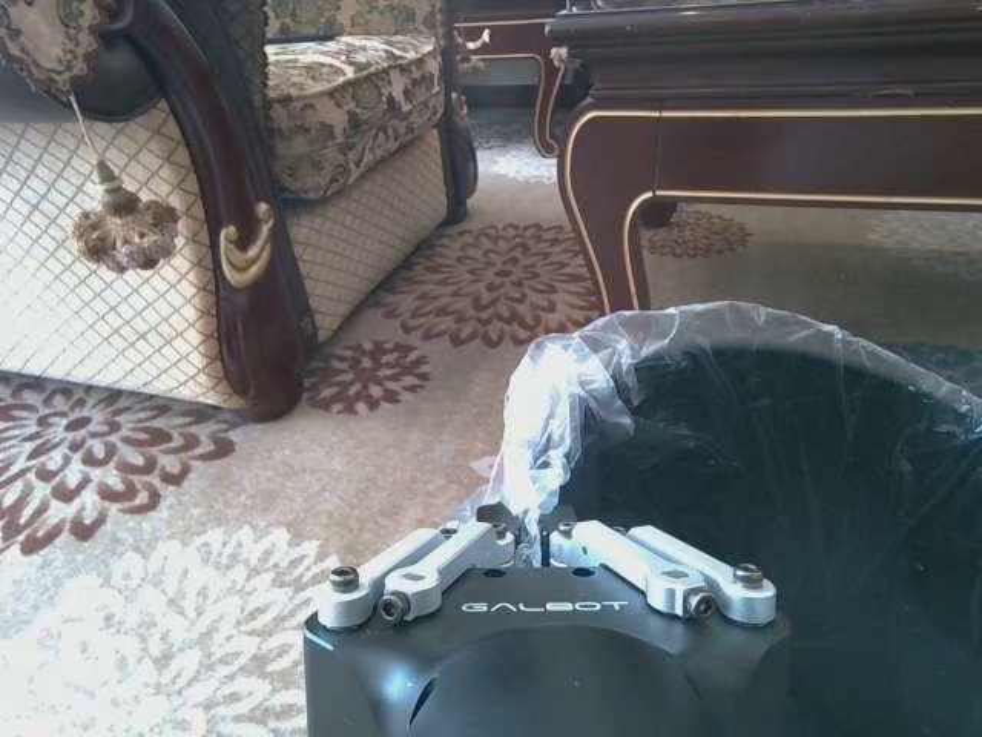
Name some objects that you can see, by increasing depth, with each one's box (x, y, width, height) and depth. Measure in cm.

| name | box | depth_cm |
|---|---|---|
| beige tassel | [71, 95, 109, 178] | 59.9 |
| dark wooden table | [549, 0, 433, 312] | 62.1 |
| floral upholstered sofa | [0, 0, 476, 419] | 73.4 |

